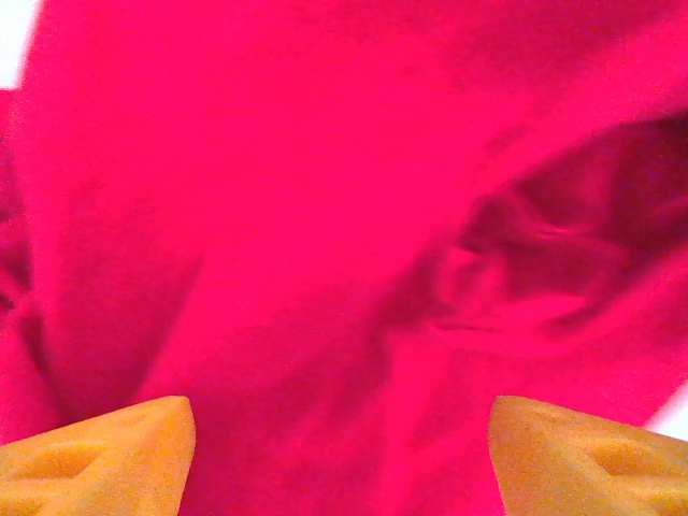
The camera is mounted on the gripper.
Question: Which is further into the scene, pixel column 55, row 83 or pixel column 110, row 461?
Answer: Pixel column 55, row 83.

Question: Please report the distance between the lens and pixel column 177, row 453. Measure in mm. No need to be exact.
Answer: 86mm.

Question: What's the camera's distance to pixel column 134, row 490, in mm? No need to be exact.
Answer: 68mm.

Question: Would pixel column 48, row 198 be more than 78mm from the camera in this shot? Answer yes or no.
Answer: Yes.

